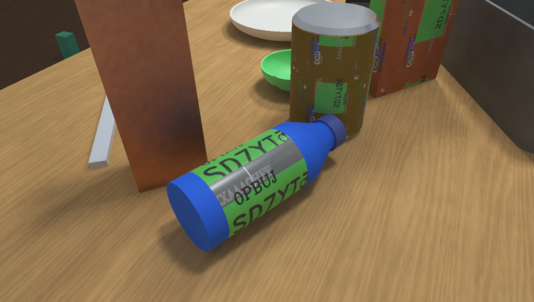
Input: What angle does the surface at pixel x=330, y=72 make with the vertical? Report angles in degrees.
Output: 0
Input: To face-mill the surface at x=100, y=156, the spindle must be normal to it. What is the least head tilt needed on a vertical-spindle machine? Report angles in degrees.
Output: 0
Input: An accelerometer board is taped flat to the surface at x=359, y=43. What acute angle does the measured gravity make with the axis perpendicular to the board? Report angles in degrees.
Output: 90
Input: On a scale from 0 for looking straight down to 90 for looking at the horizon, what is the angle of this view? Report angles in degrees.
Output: 51
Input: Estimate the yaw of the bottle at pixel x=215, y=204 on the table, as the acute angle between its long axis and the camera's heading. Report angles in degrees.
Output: 49
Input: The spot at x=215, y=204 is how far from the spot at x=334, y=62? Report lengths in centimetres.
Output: 15.1
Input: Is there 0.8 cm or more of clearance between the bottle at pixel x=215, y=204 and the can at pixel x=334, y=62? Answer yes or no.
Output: no
